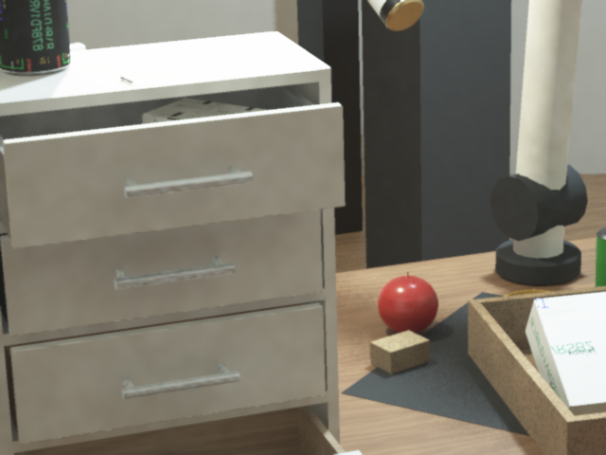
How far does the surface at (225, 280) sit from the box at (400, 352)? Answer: 1.6 ft
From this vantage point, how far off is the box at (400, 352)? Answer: 7.3 ft
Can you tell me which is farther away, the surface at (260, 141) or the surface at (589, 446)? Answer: the surface at (589, 446)
